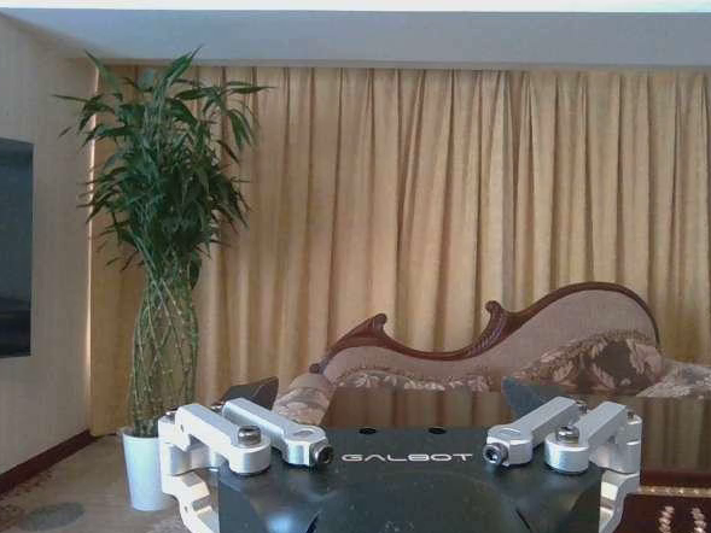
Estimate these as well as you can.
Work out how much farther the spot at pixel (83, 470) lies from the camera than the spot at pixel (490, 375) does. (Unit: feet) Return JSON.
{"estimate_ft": 1.3}
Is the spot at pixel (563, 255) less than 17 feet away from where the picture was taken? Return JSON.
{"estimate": true}
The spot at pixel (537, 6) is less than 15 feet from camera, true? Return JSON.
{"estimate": true}
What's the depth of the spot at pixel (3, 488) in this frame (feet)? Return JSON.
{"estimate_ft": 7.6}
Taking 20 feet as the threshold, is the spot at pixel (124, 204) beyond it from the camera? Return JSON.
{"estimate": false}
